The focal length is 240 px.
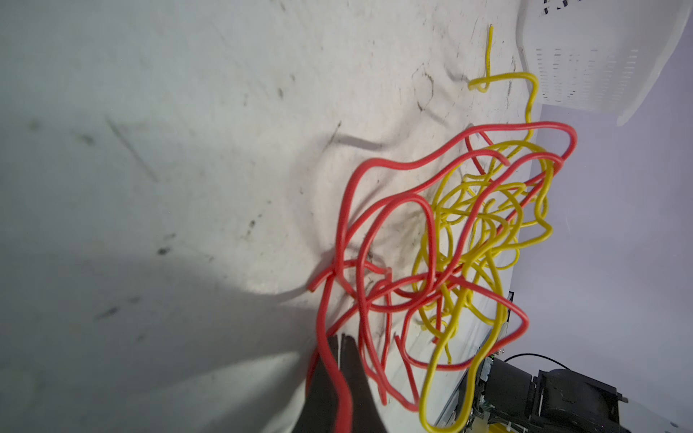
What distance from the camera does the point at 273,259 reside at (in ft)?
0.244

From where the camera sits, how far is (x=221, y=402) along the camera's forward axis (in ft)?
0.227

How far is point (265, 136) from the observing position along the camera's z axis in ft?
0.215

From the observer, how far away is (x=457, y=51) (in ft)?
0.491

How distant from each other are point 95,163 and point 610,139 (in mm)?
764

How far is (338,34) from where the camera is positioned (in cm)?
7.8

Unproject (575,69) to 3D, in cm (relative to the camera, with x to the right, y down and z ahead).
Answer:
(25.5, -14.5, 26.3)

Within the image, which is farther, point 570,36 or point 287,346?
point 570,36

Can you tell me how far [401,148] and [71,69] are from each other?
108 millimetres

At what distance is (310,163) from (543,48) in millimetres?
315

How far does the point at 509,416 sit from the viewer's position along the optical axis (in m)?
0.326

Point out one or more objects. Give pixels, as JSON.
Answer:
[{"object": "red cable", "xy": [339, 232]}]

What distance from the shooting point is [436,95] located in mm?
137

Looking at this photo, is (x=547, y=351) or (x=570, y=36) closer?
(x=570, y=36)

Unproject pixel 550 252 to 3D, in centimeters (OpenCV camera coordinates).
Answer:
(49.5, 8.6, 57.1)

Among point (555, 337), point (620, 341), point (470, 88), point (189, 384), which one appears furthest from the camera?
point (555, 337)

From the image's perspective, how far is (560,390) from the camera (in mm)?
311
